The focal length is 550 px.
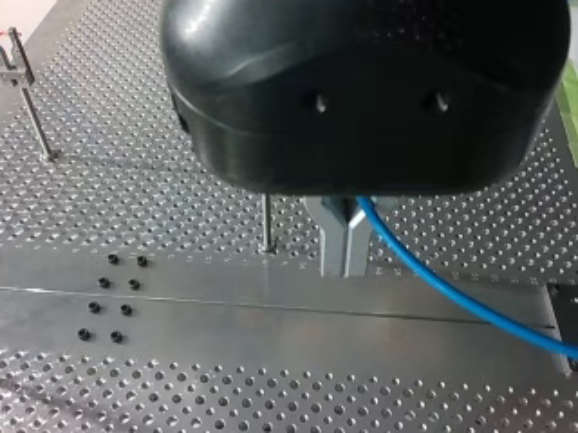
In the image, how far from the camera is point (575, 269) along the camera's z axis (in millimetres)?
576

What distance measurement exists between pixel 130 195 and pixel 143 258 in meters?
0.10

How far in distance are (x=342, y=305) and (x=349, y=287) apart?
0.078 ft

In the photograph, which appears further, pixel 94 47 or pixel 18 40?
pixel 94 47

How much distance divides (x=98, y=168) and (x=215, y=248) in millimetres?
197

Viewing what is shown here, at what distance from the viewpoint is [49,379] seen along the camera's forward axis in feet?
1.59

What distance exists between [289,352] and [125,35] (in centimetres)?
62.3

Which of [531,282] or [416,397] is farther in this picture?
[531,282]

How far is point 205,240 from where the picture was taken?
23.57 inches

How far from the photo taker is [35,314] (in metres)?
0.53

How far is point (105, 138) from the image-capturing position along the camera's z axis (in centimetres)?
71.5

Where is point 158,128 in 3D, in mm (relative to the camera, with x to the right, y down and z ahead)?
(-172, -115, 730)

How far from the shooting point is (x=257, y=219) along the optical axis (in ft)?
2.04

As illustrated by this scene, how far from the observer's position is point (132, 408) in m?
0.47

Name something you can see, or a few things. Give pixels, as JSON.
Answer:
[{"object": "blue cable", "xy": [472, 307]}]

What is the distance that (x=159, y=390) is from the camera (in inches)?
18.84

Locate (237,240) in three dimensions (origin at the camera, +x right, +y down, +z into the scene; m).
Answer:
(-0.056, 0.027, 0.599)

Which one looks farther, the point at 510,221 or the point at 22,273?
the point at 510,221
